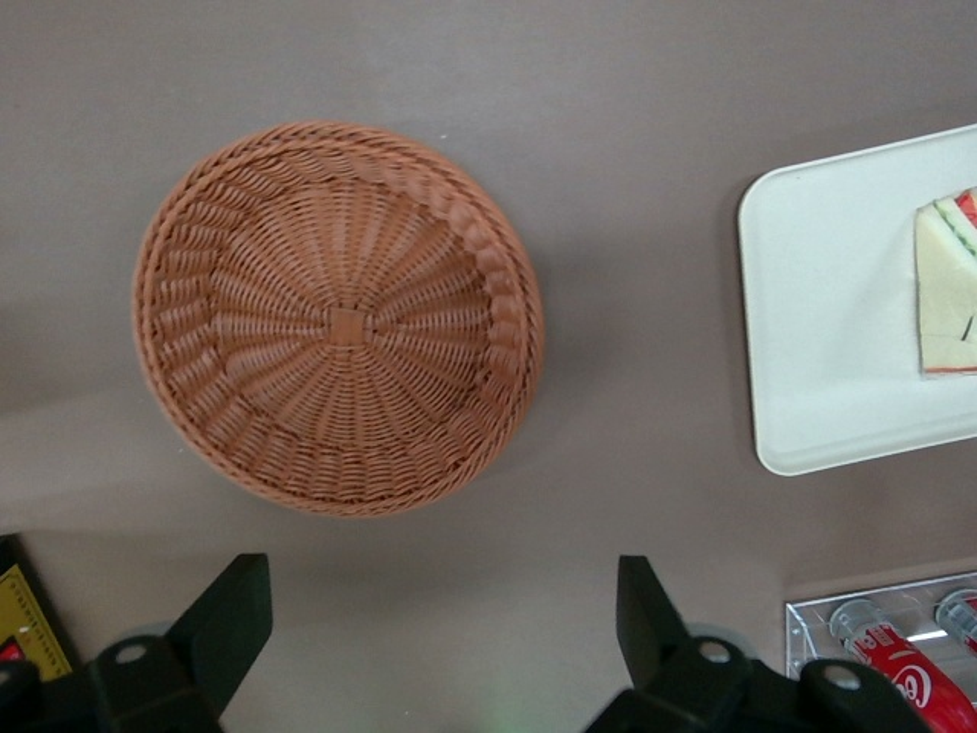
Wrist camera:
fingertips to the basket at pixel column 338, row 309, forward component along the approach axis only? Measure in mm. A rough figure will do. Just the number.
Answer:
309
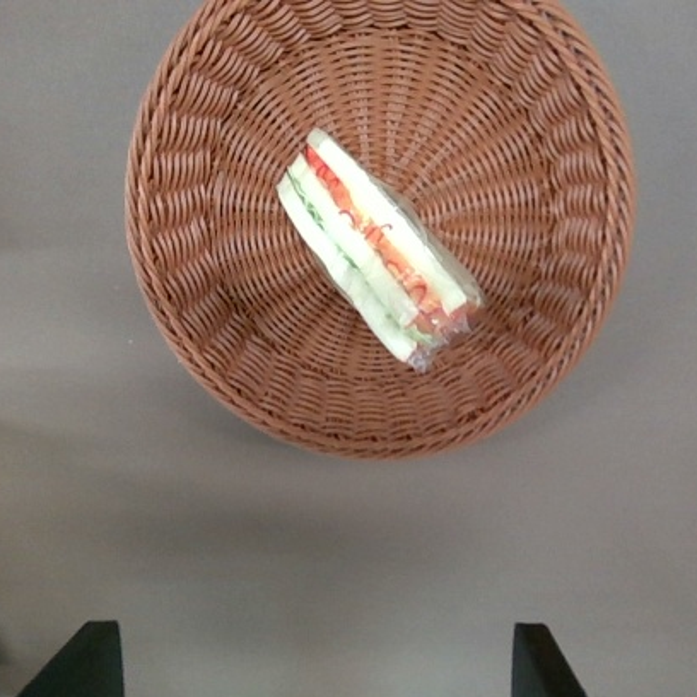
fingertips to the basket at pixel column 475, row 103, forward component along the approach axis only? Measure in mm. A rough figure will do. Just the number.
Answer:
263
